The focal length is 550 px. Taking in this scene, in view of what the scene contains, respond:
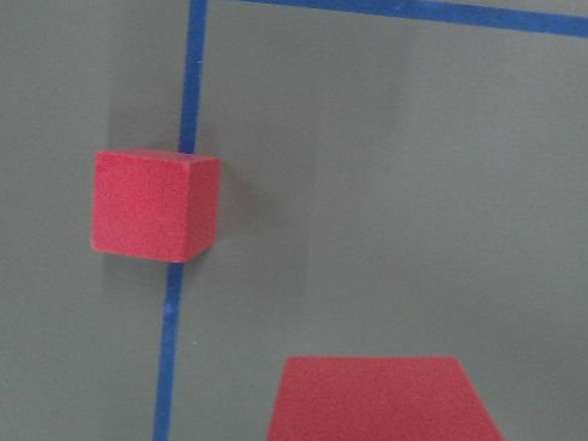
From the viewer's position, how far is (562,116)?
0.276 metres

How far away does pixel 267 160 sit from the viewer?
1.003 feet

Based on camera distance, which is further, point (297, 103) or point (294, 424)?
point (297, 103)

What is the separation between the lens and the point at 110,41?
0.308m

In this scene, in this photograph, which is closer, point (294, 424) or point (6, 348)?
point (294, 424)

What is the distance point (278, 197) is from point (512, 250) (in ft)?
0.432

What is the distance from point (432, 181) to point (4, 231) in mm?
255

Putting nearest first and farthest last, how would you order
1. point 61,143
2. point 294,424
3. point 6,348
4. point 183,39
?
point 294,424
point 183,39
point 61,143
point 6,348

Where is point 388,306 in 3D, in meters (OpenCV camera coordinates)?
(0.054, 0.049, 0.312)

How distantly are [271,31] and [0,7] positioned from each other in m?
0.156

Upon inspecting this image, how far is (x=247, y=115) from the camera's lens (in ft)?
0.995

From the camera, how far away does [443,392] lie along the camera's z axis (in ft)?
0.449

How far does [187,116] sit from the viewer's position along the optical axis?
1.013ft

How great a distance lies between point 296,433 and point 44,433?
1.012 feet

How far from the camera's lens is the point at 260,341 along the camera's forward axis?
0.330m

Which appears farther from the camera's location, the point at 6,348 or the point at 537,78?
the point at 6,348

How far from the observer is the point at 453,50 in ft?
0.919

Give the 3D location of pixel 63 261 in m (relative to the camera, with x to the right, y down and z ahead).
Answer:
(-0.138, 0.025, 0.340)

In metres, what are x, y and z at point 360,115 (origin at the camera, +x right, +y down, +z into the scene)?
(0.036, -0.056, 0.291)

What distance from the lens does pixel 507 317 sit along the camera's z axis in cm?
30.2

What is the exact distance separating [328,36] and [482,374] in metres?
0.208

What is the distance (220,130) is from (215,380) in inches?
5.96

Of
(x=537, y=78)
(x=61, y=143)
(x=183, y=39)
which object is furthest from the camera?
(x=61, y=143)
